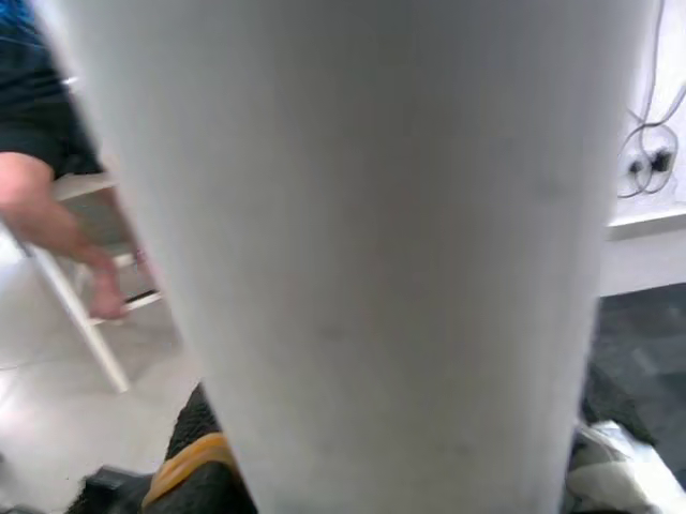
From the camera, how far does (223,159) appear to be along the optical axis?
4.3 centimetres

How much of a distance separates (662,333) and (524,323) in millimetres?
251

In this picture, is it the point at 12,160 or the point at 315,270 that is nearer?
the point at 315,270

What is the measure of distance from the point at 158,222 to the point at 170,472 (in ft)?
0.128

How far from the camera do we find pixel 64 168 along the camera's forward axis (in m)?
0.912

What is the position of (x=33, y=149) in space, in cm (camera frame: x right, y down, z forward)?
(-62.2, -20.5, 85.7)

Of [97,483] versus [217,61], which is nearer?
[217,61]

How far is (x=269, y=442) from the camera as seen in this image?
6.1 centimetres

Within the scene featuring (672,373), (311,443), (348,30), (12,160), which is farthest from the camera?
(12,160)

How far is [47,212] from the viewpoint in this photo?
0.896 meters

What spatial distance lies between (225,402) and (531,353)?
4.1cm

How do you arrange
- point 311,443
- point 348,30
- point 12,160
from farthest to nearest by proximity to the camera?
point 12,160
point 311,443
point 348,30

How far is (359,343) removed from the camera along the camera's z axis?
0.049 m

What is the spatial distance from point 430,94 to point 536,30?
1.1 cm

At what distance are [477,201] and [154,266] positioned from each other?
42mm

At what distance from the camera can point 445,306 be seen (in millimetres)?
46

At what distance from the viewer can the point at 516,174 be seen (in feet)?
0.135

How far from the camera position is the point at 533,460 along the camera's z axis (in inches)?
2.35

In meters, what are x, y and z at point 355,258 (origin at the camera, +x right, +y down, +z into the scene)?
(0.001, 0.001, 0.045)

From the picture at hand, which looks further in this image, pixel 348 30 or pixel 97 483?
pixel 97 483

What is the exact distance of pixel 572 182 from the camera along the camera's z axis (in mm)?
44

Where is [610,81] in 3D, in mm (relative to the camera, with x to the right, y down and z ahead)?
(27, -17, 43)
